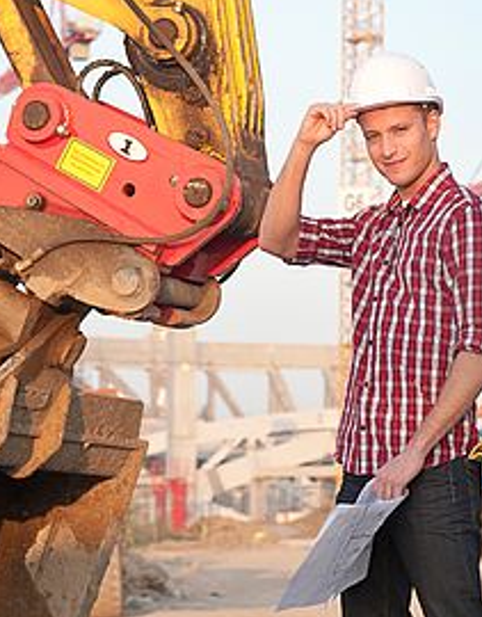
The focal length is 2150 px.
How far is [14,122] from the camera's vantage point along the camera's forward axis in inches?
237

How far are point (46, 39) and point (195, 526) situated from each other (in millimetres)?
30887

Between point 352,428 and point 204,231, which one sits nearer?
point 352,428

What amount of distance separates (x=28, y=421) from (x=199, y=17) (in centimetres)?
125

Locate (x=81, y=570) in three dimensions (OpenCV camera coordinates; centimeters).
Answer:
(-48, 79, 653)

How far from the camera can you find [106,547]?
652cm

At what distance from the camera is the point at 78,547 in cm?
654

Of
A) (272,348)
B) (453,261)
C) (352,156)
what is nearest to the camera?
(453,261)

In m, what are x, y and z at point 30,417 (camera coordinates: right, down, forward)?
(-0.60, 0.31, 6.09)

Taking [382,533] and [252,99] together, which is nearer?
[382,533]

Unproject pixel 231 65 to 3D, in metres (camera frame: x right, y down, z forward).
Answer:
(-0.03, -0.70, 6.14)

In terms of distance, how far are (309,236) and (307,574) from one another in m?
0.90

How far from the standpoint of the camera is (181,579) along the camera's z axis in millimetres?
23990

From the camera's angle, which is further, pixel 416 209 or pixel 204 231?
pixel 204 231

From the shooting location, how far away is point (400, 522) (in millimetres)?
4722

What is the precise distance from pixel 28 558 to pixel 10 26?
63.5 inches

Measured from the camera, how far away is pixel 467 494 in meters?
4.69

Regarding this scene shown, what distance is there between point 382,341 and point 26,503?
6.96ft

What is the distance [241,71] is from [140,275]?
2.39 ft

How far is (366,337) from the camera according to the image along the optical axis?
484 cm

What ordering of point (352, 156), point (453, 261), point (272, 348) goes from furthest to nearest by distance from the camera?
point (272, 348)
point (352, 156)
point (453, 261)

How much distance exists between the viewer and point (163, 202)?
589 centimetres

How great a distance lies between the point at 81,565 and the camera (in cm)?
653
